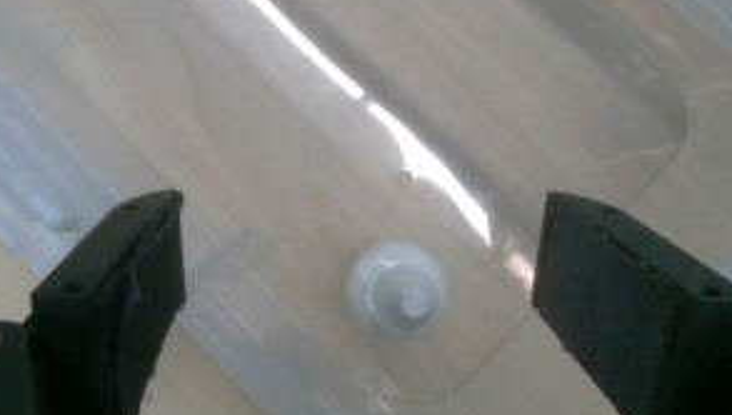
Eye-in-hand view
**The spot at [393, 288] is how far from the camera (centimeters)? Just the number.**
21.8

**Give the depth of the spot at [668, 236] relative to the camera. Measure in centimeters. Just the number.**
22.8

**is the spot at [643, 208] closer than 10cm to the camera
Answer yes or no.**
No.

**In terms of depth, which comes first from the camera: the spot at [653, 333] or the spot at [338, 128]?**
spot at [653, 333]

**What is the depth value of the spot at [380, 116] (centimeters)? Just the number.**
22.1

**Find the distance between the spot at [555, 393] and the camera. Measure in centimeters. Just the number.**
22.2

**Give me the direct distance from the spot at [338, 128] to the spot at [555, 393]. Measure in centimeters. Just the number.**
13.4

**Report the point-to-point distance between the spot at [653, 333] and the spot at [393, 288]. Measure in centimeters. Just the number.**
14.4

